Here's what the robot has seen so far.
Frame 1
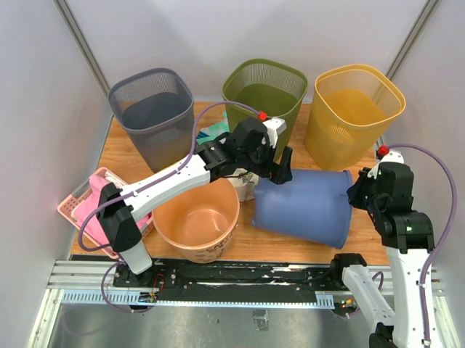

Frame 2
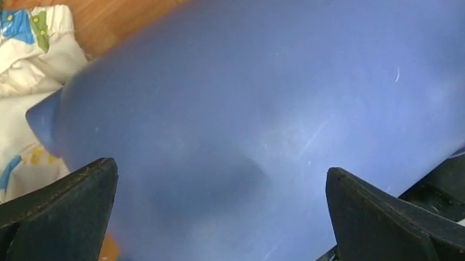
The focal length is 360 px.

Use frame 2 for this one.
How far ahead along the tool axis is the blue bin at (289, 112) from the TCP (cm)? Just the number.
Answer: 4.2
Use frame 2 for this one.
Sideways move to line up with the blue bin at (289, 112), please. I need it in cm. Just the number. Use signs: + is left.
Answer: -3.5
